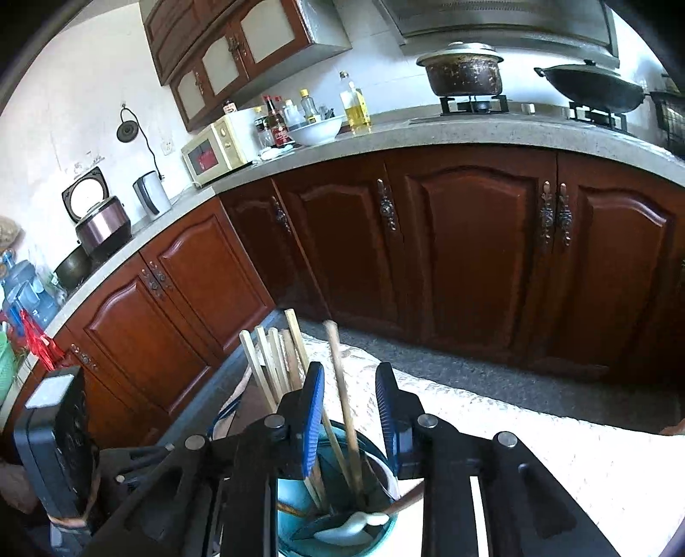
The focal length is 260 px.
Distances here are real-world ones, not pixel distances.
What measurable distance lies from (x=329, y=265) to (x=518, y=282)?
2.027ft

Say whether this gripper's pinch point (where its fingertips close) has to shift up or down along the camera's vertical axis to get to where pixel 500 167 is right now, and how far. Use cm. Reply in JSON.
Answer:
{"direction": "up", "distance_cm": 31.5}

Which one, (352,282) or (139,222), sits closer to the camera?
(352,282)

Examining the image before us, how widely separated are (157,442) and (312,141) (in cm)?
140.8

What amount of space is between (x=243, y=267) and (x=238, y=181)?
0.446m

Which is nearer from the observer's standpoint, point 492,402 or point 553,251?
point 492,402

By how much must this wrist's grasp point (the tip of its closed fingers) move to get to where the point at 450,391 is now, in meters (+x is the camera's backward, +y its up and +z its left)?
(-0.134, -0.059, -0.115)

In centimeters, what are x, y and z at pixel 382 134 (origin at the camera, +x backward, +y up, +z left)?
(-49.1, 37.3, -8.3)

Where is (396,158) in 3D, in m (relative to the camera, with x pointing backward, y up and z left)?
(-0.533, 0.334, -0.118)

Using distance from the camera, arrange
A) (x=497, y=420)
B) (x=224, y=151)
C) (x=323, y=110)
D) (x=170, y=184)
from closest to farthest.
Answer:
1. (x=497, y=420)
2. (x=323, y=110)
3. (x=224, y=151)
4. (x=170, y=184)

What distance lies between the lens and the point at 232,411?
38.0cm

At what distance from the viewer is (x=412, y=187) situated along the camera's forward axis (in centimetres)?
56.7

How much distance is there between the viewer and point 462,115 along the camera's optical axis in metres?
0.468

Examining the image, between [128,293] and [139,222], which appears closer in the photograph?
[128,293]

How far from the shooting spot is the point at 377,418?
28.7cm

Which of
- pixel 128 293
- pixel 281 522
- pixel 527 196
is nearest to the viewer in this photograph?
pixel 281 522

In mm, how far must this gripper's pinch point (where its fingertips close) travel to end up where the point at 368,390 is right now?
188

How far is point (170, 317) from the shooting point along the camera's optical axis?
923 mm

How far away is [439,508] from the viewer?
1.78 inches

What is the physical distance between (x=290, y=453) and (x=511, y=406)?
255mm

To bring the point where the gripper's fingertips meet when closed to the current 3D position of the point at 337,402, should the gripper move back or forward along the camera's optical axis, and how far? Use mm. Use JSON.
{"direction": "forward", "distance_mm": 187}

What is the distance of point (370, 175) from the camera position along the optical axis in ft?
1.977

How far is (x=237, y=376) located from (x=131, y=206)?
1.134 meters

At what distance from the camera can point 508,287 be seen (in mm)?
593

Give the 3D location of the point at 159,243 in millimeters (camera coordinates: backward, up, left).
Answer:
(-825, 237, 724)

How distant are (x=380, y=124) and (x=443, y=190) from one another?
448mm

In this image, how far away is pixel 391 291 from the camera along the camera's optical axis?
850 mm
